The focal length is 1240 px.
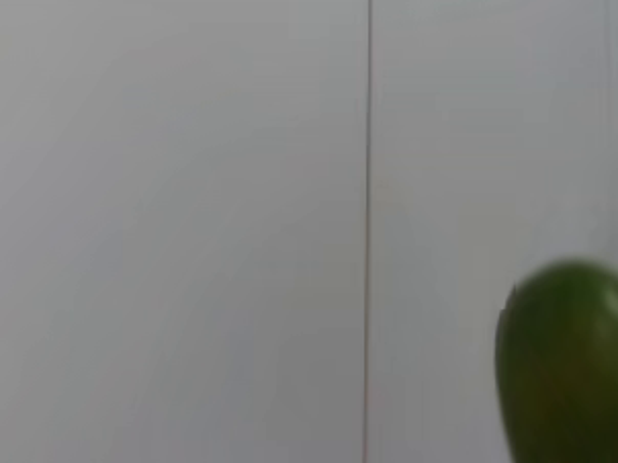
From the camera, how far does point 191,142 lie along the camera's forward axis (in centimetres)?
57.1

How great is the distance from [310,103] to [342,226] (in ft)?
0.221

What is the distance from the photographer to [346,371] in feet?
2.141

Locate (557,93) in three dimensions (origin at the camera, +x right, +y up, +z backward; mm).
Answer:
(184, 103, -922)

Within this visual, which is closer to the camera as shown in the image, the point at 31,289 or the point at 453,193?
the point at 31,289

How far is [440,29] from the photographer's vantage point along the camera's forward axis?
78.1cm

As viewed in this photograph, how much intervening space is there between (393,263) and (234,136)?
0.486 ft

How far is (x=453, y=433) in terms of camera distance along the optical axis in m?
0.736

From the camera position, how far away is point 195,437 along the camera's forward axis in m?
0.550

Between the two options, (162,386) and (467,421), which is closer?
(162,386)

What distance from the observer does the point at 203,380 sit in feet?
1.832

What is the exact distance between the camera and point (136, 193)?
538 millimetres

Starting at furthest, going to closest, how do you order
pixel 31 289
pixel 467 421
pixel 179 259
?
pixel 467 421
pixel 179 259
pixel 31 289

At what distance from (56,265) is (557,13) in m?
0.553

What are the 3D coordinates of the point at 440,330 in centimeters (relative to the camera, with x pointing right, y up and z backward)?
(7.9, -5.9, -73.8)

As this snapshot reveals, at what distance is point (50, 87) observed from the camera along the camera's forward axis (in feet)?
1.656

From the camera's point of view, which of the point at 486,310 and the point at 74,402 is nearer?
the point at 74,402

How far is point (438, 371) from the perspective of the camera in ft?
2.398

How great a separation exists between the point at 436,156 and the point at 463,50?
8.6cm

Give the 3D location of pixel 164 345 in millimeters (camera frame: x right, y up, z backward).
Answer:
(-62, -49, -541)

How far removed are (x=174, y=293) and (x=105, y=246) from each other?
0.147 ft

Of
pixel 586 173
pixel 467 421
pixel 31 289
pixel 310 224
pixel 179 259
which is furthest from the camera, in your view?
pixel 586 173

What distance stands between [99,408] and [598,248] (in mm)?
546
